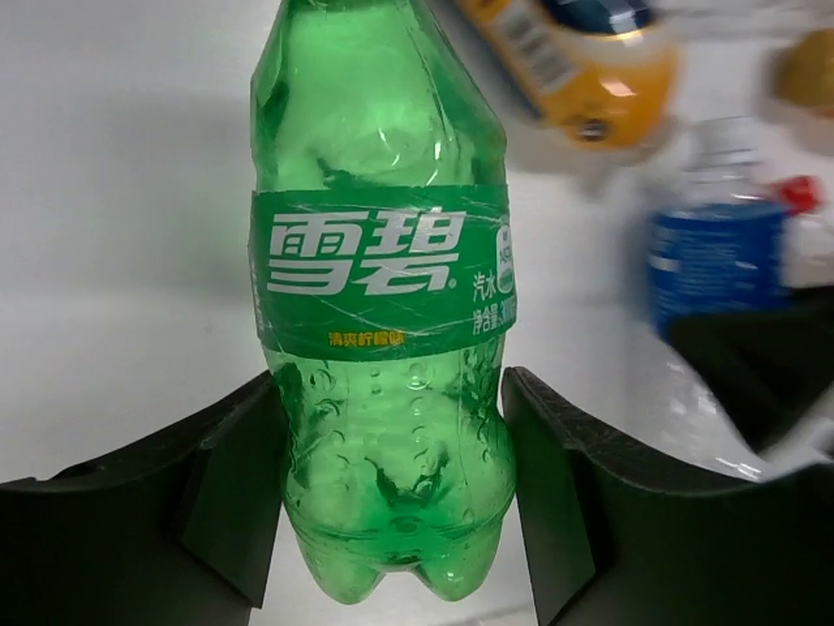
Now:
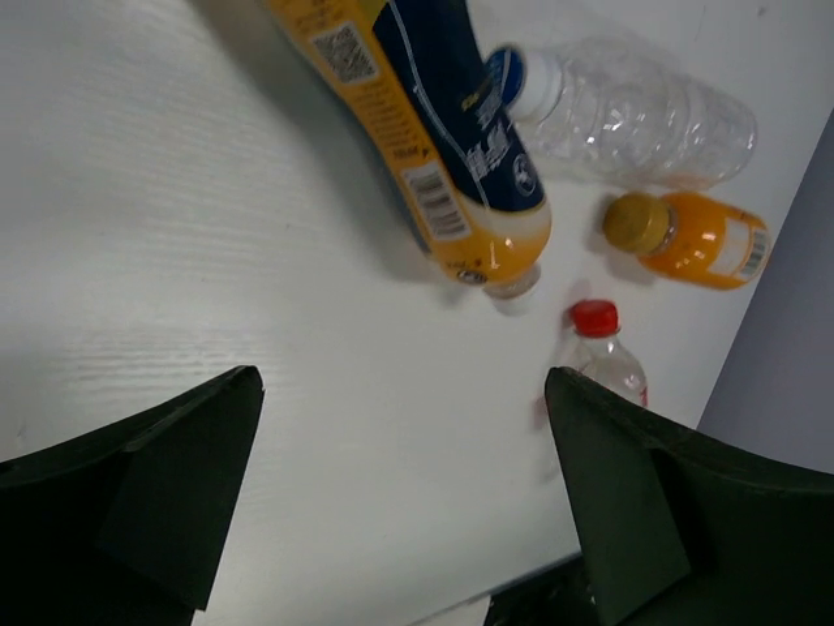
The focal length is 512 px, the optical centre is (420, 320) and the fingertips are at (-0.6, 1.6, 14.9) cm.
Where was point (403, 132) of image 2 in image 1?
out of view
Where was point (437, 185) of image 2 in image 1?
[526, 26]
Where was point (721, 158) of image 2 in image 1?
out of view
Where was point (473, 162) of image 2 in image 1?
out of view
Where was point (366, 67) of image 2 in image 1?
out of view
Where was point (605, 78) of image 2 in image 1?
out of view
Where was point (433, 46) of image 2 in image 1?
out of view
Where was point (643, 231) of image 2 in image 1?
[823, 73]
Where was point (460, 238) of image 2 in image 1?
[566, 82]
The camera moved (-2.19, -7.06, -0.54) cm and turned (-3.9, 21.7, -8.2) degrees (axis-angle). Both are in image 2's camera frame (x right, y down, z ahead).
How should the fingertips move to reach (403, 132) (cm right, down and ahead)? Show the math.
In image 1: out of view, so can't triangulate
Depth ~ 17.5 cm
Right of the camera = (x - centre x) * depth / focal length = (403 - 420) * 17.5 / 512 = -0.6 cm
Down from the camera = (y - centre y) * depth / focal length = (132 - 320) * 17.5 / 512 = -6.4 cm
Offset = (right, down, depth) - fingertips = (-0.6, -6.4, 17.5) - (-0.6, 1.6, 14.9) = (0.0, -8.0, 2.6) cm
Is that point where the fingertips would close? no
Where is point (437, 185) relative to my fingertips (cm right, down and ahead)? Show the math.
In image 1: (526, 26)
Lens distortion: small
With the camera's turn undone = (526, 26) rotated by (3.9, -21.7, 8.2) degrees = (375, -11)
Parallax in y = -11 - 185 = -196 px
Pixels from centre = -11 - 320 = -331 px
Depth = (focal length * move down - pixels from centre * move ahead) / parallax = (512 * (-7.06) - (-331) * (-0.54)) / (-196) = (-3614.72 - 178.74) / (-196) = -3793.46 / (-196) = 19.4 cm
Right of the camera = (x - centre x) * depth / focal length = (437 - 420) * 19.4 / 512 = 0.6 cm
Down from the camera = (y - centre y) * depth / focal length = (185 - 320) * 19.4 / 512 = -5.1 cm
Offset = (right, down, depth) - fingertips = (0.6, -5.1, 19.4) - (-0.6, 1.6, 14.9) = (1.2, -6.7, 4.5) cm
Is that point where the fingertips would close? no
